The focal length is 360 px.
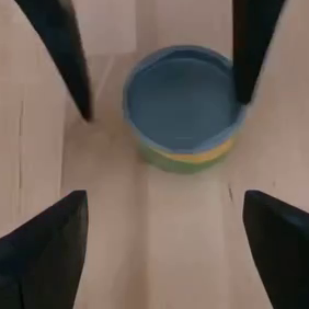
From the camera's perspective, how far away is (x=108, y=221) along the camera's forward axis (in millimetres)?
196

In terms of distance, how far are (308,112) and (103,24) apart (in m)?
0.145

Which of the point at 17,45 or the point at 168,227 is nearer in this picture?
the point at 168,227

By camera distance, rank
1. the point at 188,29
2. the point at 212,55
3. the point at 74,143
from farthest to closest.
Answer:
the point at 188,29 > the point at 74,143 > the point at 212,55

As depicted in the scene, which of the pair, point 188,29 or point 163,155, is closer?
point 163,155

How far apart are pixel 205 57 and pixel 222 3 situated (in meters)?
0.078

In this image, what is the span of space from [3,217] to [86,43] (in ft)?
0.411

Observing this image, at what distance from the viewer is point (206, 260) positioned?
0.187 m

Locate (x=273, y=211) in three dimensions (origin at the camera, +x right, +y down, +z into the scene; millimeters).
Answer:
(29, 14, 90)

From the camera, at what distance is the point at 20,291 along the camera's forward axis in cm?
5.8

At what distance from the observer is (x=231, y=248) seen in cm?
18.8

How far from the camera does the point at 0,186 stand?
20.8cm

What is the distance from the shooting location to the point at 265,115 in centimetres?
21.2

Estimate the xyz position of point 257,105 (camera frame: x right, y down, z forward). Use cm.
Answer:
(6.1, -2.9, 21.4)

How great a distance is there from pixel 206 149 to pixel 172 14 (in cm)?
11.8

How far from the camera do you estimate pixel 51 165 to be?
21.0 cm

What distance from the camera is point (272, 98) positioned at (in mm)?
215
